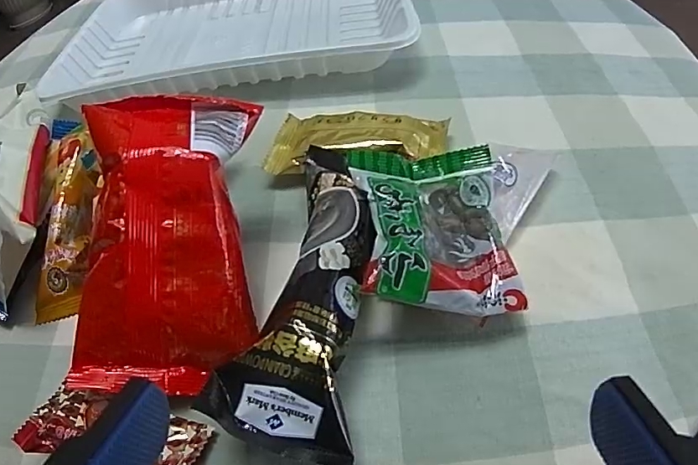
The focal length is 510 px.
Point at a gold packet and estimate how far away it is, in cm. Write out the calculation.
Position in the image: (416, 139)
Edges: (273, 145), (447, 133)
Apparent size = √((447 - 273)² + (145 - 133)²) = 174 px
Real size ≈ 8.9 cm
Distance = focal length · real size / apparent size = 510 · 8.9 / 174 = 26.1 cm
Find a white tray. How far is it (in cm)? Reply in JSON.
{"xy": [341, 10], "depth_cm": 38.9}
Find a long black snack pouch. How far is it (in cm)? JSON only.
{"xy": [276, 395], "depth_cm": 15.0}
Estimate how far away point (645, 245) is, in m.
0.215
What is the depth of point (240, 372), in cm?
15.5
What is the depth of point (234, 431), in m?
0.144
